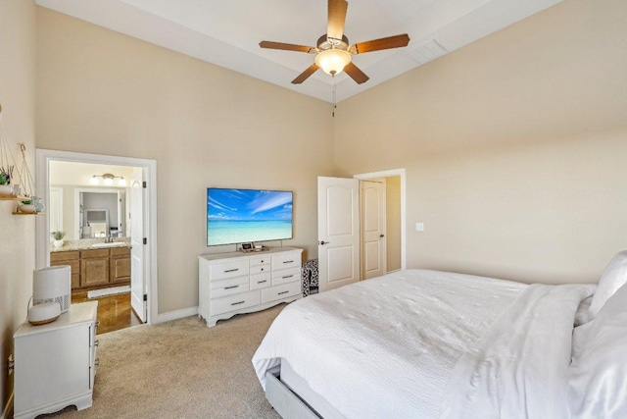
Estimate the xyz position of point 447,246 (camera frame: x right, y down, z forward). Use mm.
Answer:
(1713, 477, 3377)

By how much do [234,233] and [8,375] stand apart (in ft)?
7.60

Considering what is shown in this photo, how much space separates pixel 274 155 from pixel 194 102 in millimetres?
1344

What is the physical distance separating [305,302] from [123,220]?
535 centimetres

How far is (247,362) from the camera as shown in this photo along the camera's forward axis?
2396mm

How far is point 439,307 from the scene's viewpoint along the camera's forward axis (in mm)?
1759

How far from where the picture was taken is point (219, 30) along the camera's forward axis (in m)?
3.13

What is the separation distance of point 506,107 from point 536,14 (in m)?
0.90

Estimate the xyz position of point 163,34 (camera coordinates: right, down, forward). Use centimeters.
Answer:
(-174, -202, 306)

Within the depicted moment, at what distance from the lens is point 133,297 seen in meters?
3.69

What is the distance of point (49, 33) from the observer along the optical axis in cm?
265

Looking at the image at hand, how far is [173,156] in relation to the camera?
335 centimetres

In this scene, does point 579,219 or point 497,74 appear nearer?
point 579,219

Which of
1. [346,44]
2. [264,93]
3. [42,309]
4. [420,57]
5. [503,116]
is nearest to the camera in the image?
[42,309]

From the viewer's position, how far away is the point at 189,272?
3457 mm

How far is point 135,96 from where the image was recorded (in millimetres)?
3111

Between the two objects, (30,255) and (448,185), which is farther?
(448,185)

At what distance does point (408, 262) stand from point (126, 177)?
5.62 meters

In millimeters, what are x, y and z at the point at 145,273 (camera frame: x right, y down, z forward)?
(-2033, 771, 3191)

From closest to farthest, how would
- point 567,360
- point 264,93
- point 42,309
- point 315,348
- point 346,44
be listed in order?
point 567,360 → point 315,348 → point 42,309 → point 346,44 → point 264,93

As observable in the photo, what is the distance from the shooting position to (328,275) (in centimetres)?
428

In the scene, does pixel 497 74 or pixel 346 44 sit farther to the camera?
pixel 497 74

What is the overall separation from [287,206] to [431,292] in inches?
108
